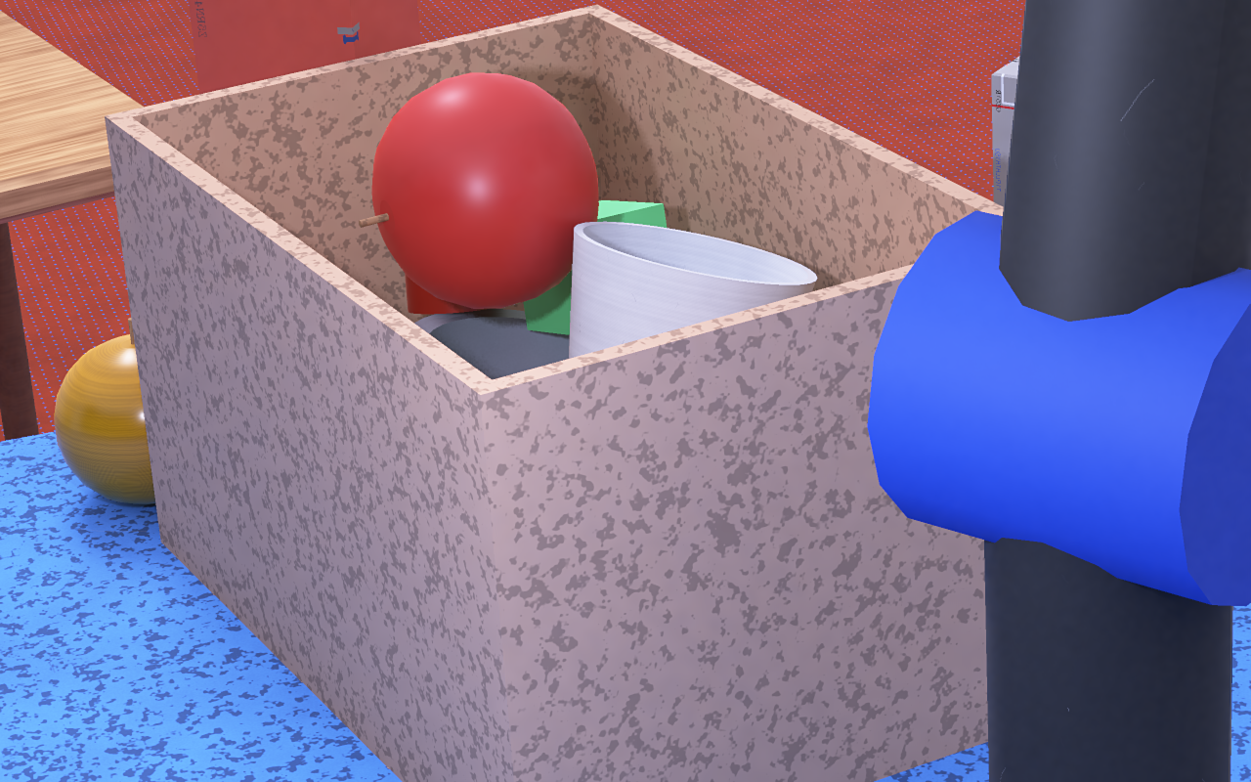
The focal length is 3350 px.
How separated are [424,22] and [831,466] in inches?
119.17

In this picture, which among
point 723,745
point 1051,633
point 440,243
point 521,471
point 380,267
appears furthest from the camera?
point 380,267

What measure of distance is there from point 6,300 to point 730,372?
1.769 m

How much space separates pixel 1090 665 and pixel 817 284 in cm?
32.0

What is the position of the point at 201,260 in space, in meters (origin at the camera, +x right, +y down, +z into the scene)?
(-0.144, -0.044, 1.138)

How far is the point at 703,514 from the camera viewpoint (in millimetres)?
1003

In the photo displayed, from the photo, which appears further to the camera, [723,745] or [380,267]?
[380,267]

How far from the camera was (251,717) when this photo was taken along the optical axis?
113.5 centimetres

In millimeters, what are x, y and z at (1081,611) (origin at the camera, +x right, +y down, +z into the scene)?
(117, 57, 861)

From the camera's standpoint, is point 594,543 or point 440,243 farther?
point 440,243

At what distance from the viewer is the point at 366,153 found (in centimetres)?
124.2

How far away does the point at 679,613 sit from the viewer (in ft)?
3.317

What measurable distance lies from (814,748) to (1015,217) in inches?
10.34

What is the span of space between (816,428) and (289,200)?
296 mm

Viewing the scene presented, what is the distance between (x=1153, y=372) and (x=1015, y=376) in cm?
3.7

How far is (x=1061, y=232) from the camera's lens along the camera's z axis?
32.82 inches

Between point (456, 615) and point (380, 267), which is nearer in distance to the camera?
point (456, 615)

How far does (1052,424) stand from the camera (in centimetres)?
83.2

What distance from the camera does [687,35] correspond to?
389.0 centimetres

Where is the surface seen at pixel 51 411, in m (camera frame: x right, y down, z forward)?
(-0.517, 0.018, 3.017)

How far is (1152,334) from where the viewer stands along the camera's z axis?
82.3 cm

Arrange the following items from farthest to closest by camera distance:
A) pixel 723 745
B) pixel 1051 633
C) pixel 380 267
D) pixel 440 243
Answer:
pixel 380 267 > pixel 440 243 > pixel 723 745 > pixel 1051 633

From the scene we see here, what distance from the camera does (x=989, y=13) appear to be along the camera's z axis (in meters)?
3.897
